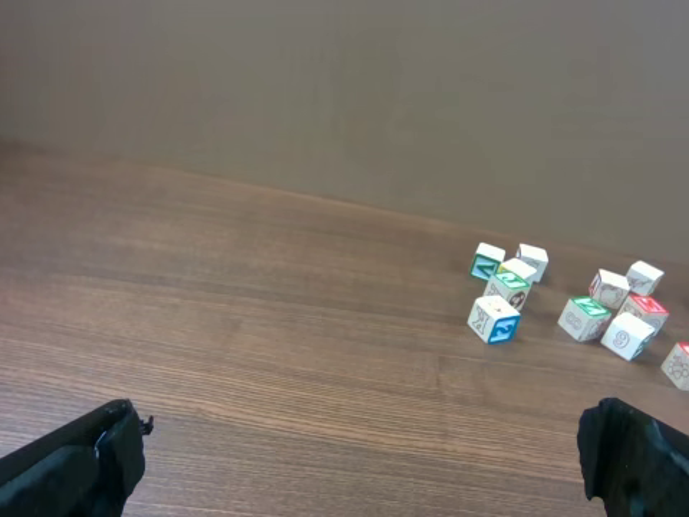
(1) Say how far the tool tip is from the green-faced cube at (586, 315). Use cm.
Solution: 39.9 cm
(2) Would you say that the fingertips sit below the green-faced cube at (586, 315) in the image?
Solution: yes
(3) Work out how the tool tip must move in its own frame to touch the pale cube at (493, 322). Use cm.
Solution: right 10.8 cm / down 15.3 cm / forward 26.7 cm
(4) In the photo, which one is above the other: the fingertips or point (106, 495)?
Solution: the fingertips
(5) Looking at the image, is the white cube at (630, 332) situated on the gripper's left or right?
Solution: right
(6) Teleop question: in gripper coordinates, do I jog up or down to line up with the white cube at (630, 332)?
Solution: down
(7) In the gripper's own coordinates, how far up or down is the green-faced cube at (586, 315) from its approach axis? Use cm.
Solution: down 16.7 cm
